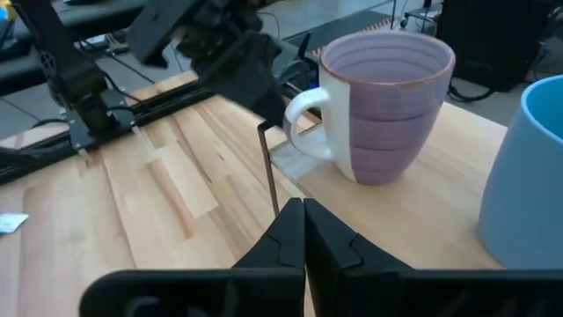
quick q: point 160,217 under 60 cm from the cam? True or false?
true
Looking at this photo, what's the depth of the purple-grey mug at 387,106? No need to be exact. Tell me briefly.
Its depth is about 18 cm.
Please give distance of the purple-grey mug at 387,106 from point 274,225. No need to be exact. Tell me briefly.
Roughly 13 cm in a straight line.
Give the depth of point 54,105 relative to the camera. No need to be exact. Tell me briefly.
The depth is 75 cm.
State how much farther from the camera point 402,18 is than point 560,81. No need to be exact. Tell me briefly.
It's 291 cm farther away.
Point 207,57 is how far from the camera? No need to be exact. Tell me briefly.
Depth: 22 cm.
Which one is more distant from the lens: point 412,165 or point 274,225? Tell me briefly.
Point 412,165, I'd say.
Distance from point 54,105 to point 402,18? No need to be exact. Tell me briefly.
Roughly 331 cm in a straight line.
